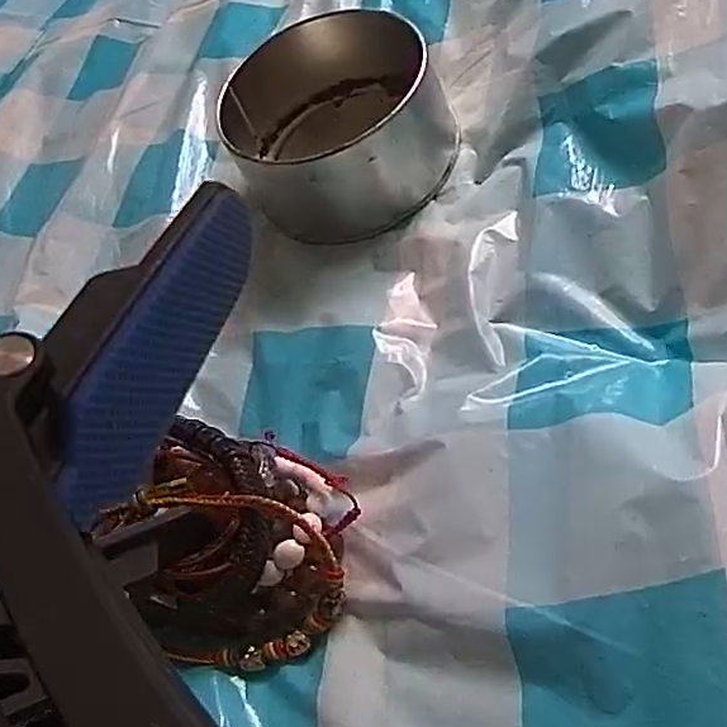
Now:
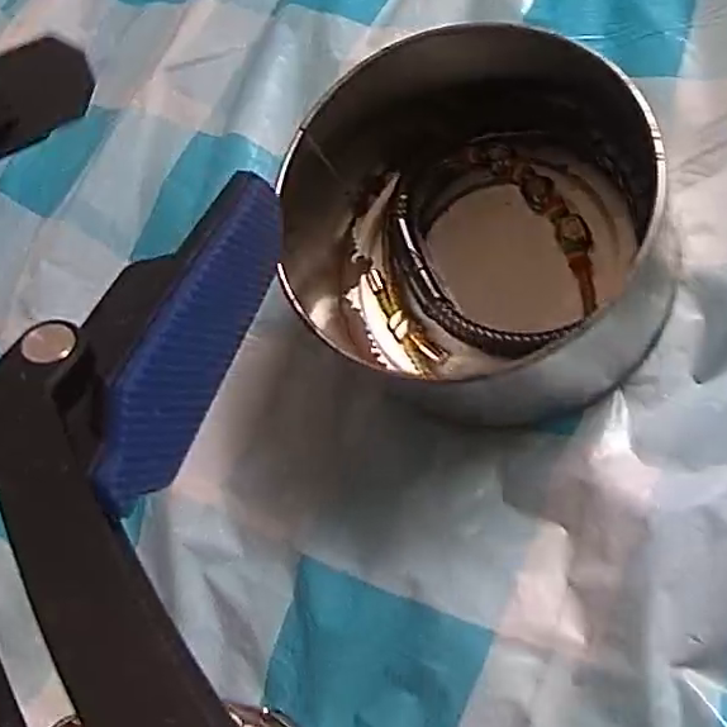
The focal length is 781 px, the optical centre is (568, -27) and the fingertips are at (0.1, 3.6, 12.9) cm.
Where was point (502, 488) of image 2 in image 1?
[373, 263]
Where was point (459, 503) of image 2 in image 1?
[348, 275]
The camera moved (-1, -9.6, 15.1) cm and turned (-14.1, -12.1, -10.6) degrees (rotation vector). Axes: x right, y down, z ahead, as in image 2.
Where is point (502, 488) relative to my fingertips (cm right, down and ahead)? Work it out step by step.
Match in image 1: (373, 263)
Lens distortion: too large to triangulate
Estimated depth ~ 16.0 cm
Right of the camera ~ -1.6 cm
Down from the camera ~ 12.6 cm
From the fingertips = (right, down, depth) - fingertips = (-1.6, 12.6, 16.0) - (0.1, 3.6, 12.9) = (-1.7, 9.0, 3.1) cm
Would the fingertips close on that exact spot? no
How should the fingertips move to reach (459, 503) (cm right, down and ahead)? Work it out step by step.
Match in image 1: (348, 275)
Lens distortion: too large to triangulate
Estimated depth ~ 15.7 cm
Right of the camera ~ -2.7 cm
Down from the camera ~ 12.9 cm
From the fingertips = (right, down, depth) - fingertips = (-2.7, 12.9, 15.7) - (0.1, 3.6, 12.9) = (-2.8, 9.3, 2.8) cm
Would the fingertips close on that exact spot? no
